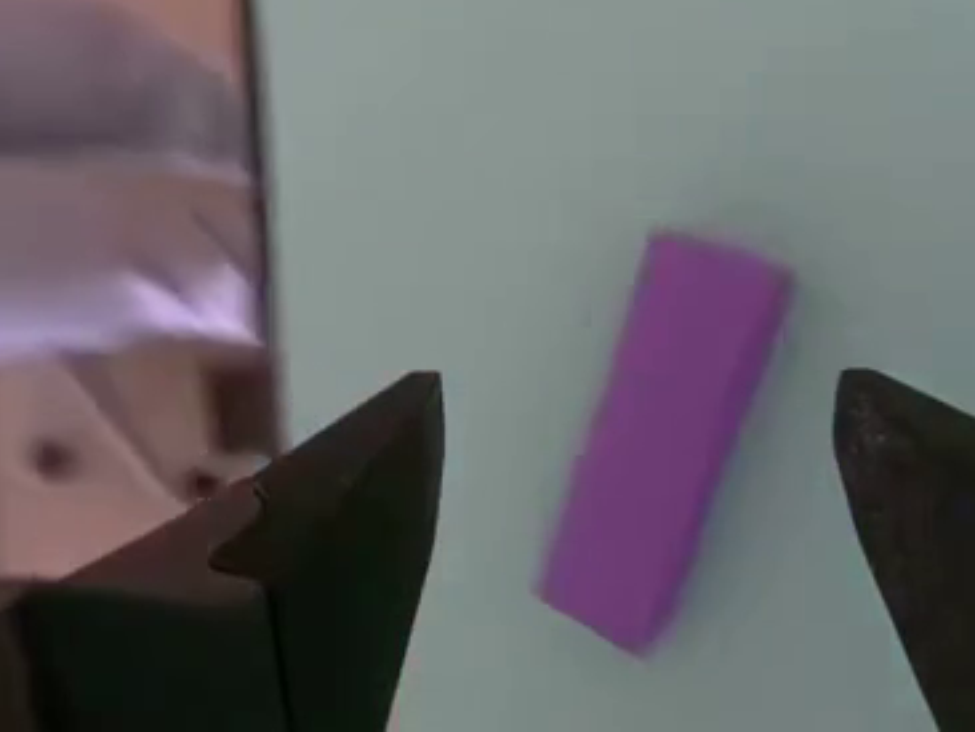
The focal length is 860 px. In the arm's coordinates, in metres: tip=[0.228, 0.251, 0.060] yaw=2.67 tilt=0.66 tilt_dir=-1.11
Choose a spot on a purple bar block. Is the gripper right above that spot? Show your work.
Purple bar block: at (669, 429)
Where the gripper would land: (769, 364)
Offset right in the picture ≈ -0.018 m
Offset up in the picture ≈ -0.013 m
Picture right, in the arm's axes = (cos(yaw), sin(yaw)) = (cos(2.67), sin(2.67)) = (-0.891, 0.454)
Picture up, in the arm's axes = (-sin(yaw), cos(yaw)) = (-0.454, -0.891)
Move = offset right · picture right + offset up · picture up = -0.018 · (-0.891, 0.454) + (-0.013) · (-0.454, -0.891) = (0.022, 0.003) m
New position = tip + move = (0.228, 0.251) + (0.022, 0.003) = (0.250, 0.254) m
Distance to move = √(0.022² + 0.003²) = 0.022 m
Lined up (within 0.02 m)? 0.022 ≥ 0.02, so no
